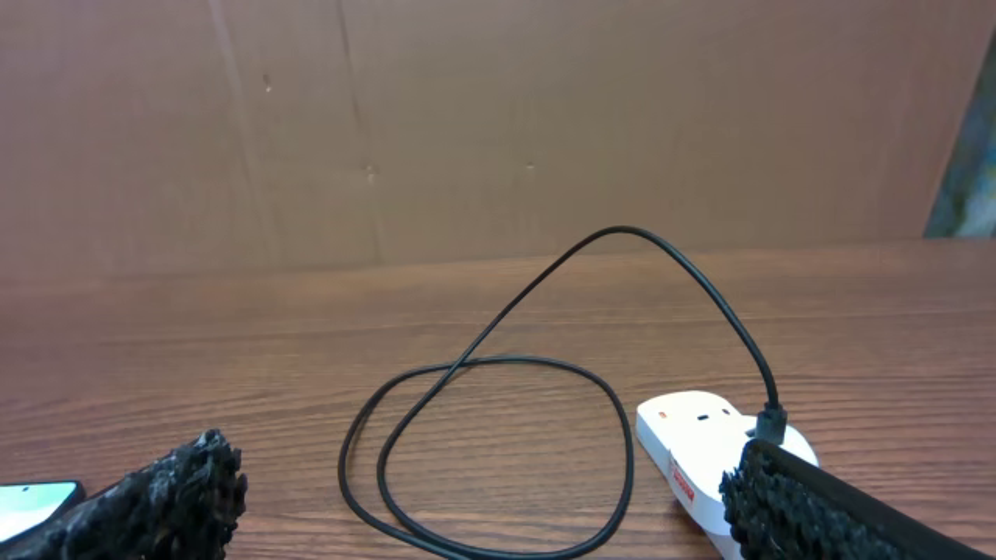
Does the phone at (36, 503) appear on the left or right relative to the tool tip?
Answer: left
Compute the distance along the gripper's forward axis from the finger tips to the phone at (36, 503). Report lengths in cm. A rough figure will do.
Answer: 16 centimetres
